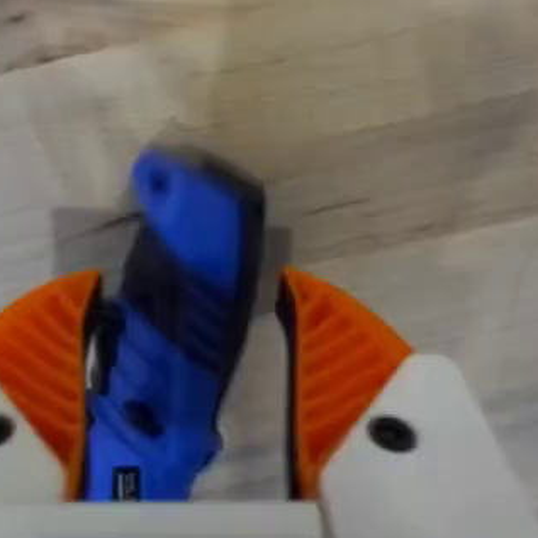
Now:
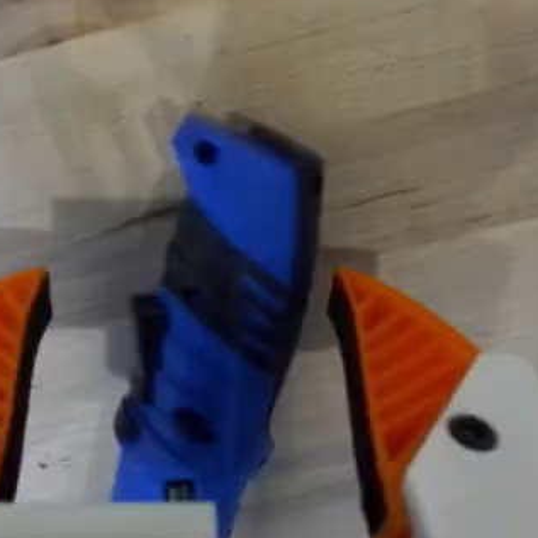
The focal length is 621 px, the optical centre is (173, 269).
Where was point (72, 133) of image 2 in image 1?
[59, 142]
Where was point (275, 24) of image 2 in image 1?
[242, 52]
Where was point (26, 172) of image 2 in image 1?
[16, 175]
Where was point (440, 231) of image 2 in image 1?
[387, 239]
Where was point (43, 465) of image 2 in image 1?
hidden
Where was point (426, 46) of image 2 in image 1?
[374, 75]
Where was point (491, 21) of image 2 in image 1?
[430, 55]
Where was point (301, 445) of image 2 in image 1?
[262, 433]
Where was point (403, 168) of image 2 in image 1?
[354, 182]
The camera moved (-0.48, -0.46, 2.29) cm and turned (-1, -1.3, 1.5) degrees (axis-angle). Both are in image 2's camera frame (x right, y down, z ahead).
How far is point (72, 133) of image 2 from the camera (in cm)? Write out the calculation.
In image 1: (59, 142)
Lens distortion: small
With the camera's turn undone = (59, 142) rotated by (1, 1.3, -1.5) degrees = (70, 134)
Parallax in x = 70 - 72 = -2 px, too small to triangulate
Estimated depth ~ 19.9 cm
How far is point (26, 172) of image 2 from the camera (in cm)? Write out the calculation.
In image 1: (16, 175)
Lens distortion: small
With the camera's turn undone = (16, 175) rotated by (1, 1.3, -1.5) degrees = (28, 168)
Parallax in y = 168 - 172 = -4 px, too small to triangulate
Estimated depth ~ 20.5 cm
